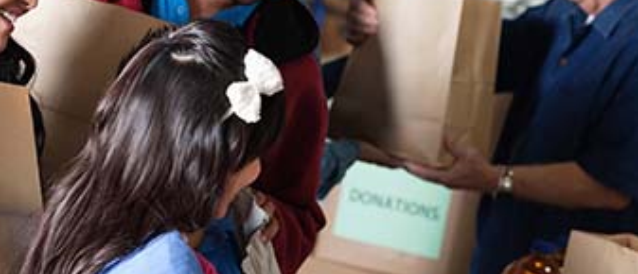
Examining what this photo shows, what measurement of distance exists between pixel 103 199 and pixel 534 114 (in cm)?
176

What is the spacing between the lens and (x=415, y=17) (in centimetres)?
315

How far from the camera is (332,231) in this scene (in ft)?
12.3

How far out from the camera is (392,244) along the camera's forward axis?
12.2ft

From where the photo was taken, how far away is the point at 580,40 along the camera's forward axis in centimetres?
363

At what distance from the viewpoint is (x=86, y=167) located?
6.92 feet

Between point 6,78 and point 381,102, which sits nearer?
point 6,78

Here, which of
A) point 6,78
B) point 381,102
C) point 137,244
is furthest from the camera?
point 381,102

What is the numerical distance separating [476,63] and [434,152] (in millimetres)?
186

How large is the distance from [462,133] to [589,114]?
0.44 meters

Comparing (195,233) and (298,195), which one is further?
(298,195)

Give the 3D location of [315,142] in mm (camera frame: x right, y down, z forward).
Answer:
(-6, 9, 2787)

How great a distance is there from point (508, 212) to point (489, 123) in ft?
1.21

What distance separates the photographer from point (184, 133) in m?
2.05

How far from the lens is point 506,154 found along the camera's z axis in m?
3.81

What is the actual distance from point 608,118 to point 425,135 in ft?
1.75

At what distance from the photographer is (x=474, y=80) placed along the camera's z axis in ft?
10.5

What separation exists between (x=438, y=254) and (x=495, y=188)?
35cm

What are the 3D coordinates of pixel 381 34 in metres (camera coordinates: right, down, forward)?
(0.11, -0.19, 3.17)

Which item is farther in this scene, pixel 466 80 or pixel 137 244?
pixel 466 80

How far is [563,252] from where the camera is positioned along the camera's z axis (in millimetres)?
3284

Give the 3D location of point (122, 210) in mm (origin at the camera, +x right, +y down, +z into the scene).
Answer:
(-230, 86, 2058)

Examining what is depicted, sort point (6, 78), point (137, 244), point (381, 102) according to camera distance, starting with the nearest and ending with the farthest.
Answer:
1. point (137, 244)
2. point (6, 78)
3. point (381, 102)
